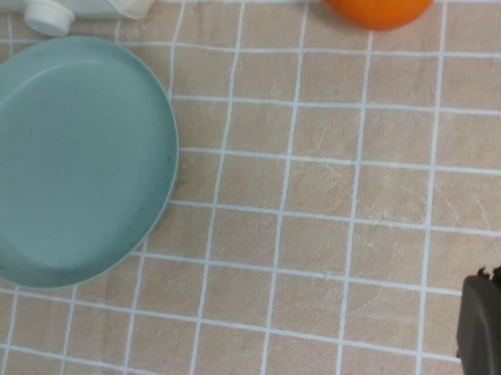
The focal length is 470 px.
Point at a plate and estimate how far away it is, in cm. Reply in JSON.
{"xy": [69, 130], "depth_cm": 36.4}
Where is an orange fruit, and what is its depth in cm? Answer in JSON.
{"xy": [392, 16], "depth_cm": 29.5}
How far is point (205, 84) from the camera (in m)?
0.349
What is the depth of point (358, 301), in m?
0.304
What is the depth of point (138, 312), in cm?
33.2
